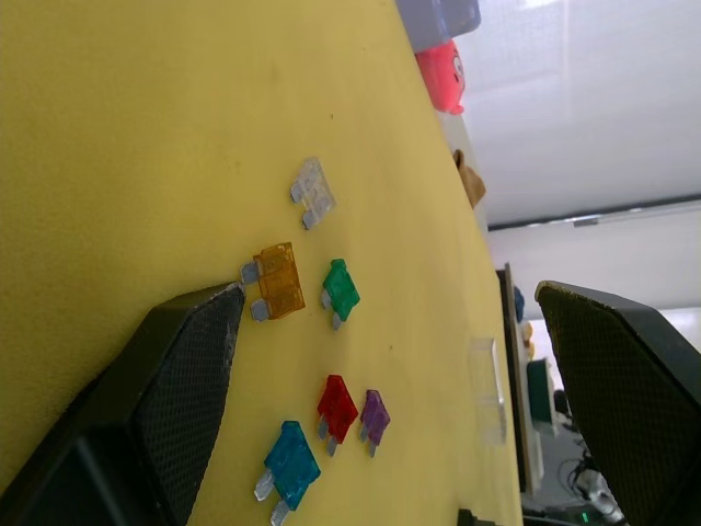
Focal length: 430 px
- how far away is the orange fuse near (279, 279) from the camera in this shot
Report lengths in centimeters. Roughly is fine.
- 11 cm.
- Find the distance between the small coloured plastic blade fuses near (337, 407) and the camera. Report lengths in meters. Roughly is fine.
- 0.14 m.
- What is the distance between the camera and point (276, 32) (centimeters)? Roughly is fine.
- 15 cm.
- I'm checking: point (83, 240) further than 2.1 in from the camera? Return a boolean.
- True
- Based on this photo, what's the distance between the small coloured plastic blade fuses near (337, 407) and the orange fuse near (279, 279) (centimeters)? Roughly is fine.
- 5 cm.
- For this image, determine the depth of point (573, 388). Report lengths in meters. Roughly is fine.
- 0.08 m.
